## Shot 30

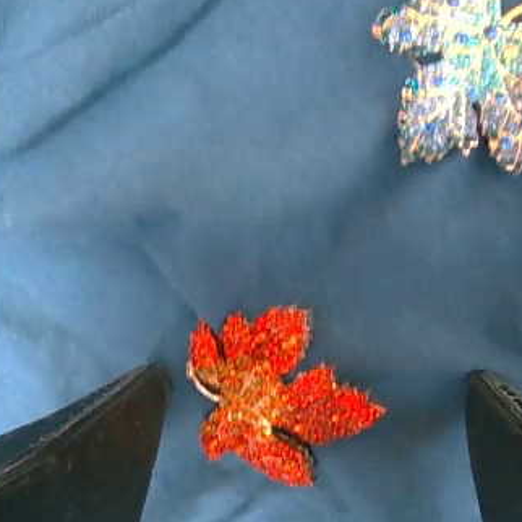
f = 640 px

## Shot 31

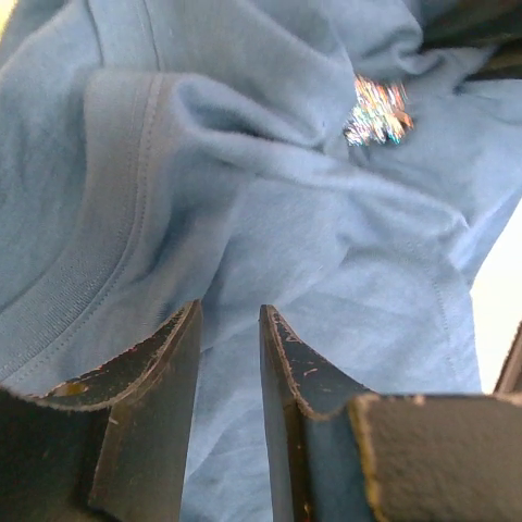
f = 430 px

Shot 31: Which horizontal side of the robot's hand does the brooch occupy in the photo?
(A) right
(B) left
(A) right
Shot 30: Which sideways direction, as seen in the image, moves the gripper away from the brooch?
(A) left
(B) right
(A) left
